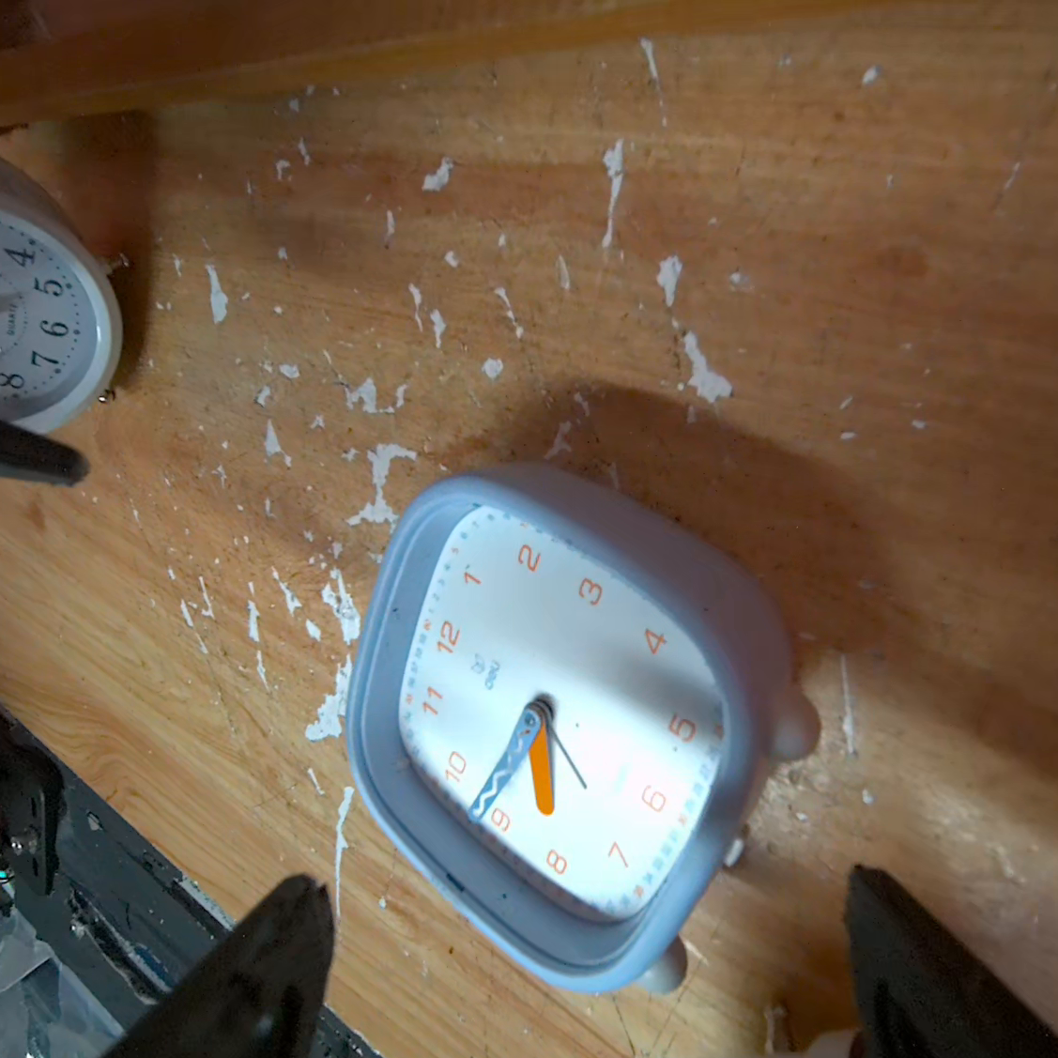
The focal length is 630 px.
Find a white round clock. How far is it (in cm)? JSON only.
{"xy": [575, 701], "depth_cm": 13.4}
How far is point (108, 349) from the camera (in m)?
0.23
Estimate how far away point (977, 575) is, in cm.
12.1
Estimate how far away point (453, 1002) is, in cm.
20.6
